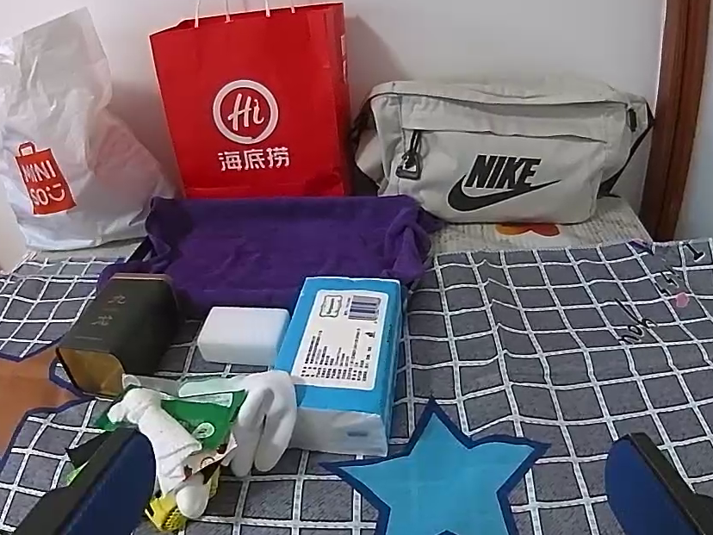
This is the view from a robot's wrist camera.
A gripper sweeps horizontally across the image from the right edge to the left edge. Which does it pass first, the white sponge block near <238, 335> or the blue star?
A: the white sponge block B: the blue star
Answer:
B
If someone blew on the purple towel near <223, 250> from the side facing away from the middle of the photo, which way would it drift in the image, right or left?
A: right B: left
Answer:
A
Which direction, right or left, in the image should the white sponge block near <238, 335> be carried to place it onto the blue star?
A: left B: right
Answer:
B
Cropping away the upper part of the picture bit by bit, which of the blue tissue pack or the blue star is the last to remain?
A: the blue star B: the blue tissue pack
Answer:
A
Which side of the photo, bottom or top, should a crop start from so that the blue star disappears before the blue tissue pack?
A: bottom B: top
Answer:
A
